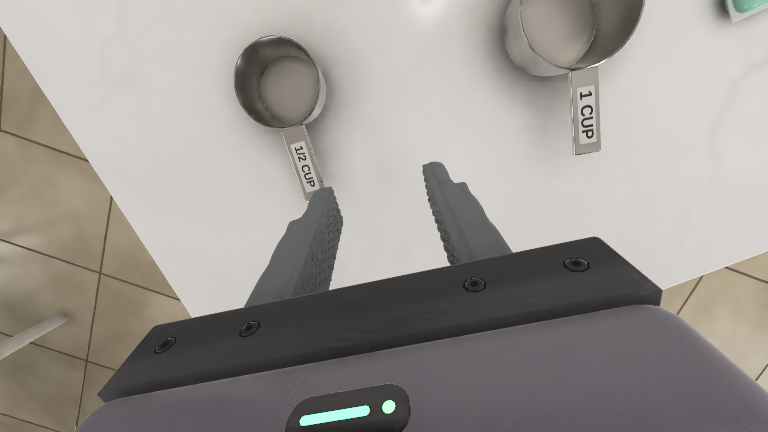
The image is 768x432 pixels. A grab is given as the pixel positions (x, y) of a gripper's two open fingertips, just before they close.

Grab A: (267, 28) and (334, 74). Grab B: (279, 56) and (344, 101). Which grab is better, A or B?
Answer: A

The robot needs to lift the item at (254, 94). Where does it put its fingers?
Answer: [[255, 126], [313, 39]]

